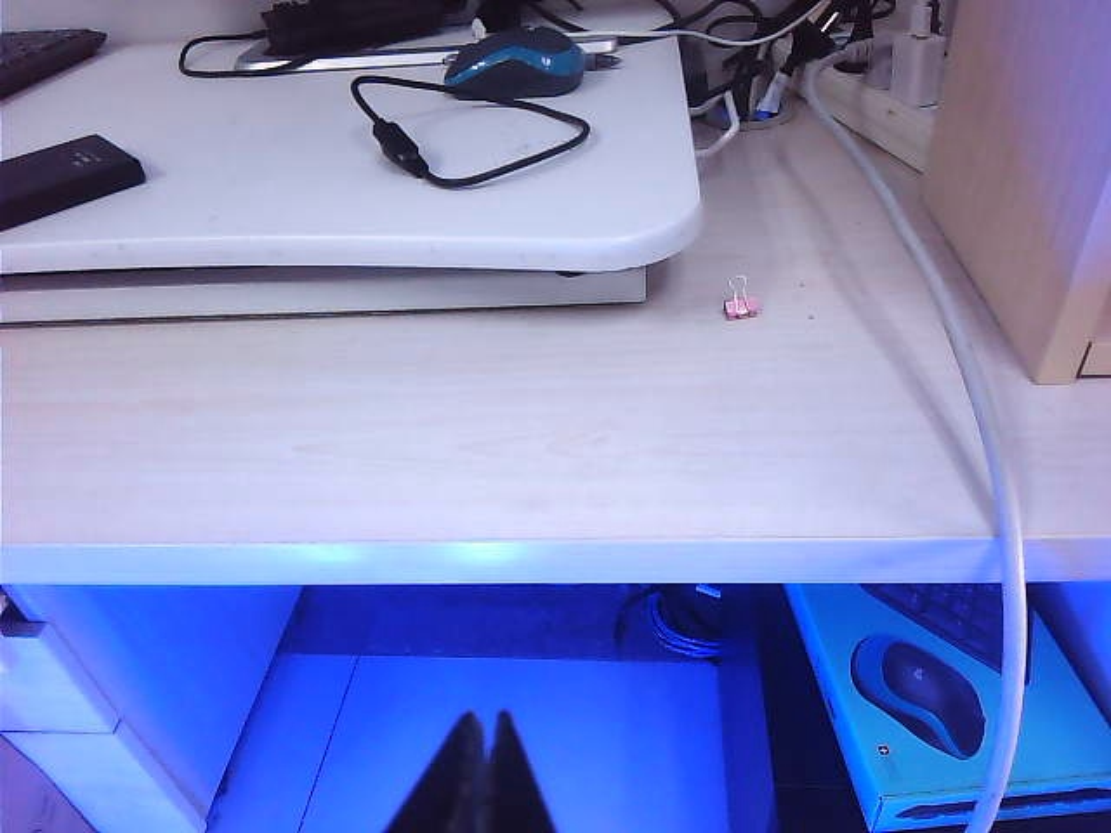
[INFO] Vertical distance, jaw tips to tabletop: 13.7 cm
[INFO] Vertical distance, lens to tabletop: 22.5 cm
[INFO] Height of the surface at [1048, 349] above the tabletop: 1.9 cm
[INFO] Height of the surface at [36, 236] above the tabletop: 5.7 cm
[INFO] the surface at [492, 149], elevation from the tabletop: 5.9 cm
